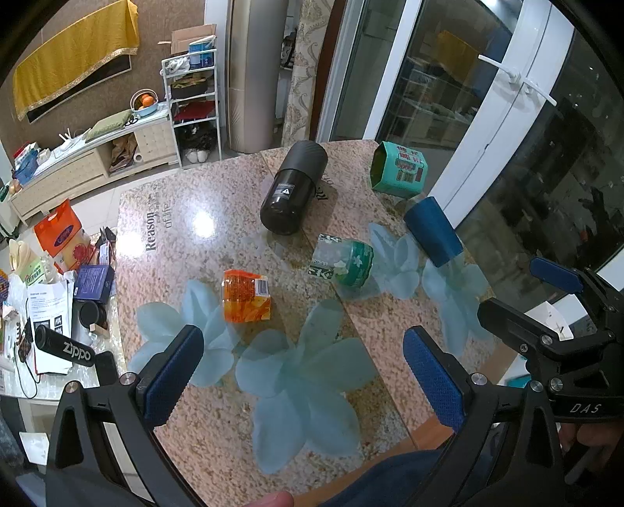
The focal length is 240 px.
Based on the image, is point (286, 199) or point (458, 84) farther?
point (458, 84)

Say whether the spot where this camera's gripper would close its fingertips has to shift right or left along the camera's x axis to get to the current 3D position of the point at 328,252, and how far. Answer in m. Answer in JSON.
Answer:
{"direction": "right", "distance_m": 0.028}

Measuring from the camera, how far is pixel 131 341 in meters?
0.255

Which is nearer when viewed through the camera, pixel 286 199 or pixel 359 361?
pixel 359 361

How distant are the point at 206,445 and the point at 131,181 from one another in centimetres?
184.0

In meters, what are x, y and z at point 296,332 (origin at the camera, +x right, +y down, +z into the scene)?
(-0.015, 0.097, 0.306)

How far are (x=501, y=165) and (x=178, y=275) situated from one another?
871 millimetres

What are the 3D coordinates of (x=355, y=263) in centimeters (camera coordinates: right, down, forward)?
(6.2, 0.6, 30.4)

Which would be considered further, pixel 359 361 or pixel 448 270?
pixel 448 270

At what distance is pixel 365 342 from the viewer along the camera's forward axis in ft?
1.022

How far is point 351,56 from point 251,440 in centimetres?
173.2

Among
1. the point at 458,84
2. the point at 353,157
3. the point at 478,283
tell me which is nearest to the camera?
the point at 478,283

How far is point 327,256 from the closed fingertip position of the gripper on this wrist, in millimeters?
182

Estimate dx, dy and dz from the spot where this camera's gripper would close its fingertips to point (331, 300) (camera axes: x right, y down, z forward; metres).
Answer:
(0.034, 0.024, 0.208)

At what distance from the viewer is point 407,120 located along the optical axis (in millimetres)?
1800

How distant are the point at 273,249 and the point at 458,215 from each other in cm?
72.5

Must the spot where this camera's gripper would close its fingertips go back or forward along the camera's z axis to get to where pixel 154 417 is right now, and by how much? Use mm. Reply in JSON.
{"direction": "back", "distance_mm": 75}

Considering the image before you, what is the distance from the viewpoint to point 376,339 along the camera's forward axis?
1.039 ft

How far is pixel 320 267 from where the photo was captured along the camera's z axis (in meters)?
0.310

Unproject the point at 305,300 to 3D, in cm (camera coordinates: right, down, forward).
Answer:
(-0.3, 5.8, 33.2)

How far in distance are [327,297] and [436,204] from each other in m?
0.265

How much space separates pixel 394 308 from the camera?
345 millimetres

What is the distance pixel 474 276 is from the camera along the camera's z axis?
1.332 feet

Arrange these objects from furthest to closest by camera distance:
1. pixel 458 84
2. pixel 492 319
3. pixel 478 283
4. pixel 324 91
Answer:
pixel 458 84 → pixel 324 91 → pixel 478 283 → pixel 492 319

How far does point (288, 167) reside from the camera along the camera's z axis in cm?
36.6

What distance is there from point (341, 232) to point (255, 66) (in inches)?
52.96

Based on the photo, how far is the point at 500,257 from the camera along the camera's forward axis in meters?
1.326
